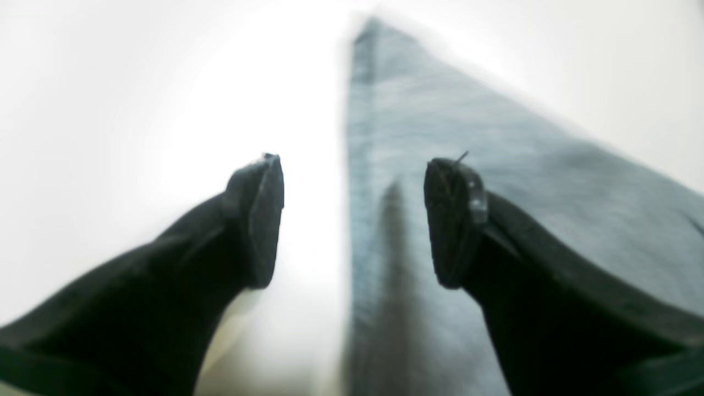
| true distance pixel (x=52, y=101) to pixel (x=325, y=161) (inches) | 5 |
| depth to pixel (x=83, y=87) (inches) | 5 |
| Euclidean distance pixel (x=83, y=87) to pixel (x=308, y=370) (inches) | 6 |
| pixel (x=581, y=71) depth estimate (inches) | 8 |
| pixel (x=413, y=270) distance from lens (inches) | 6 |
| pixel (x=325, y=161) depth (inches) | 6 |
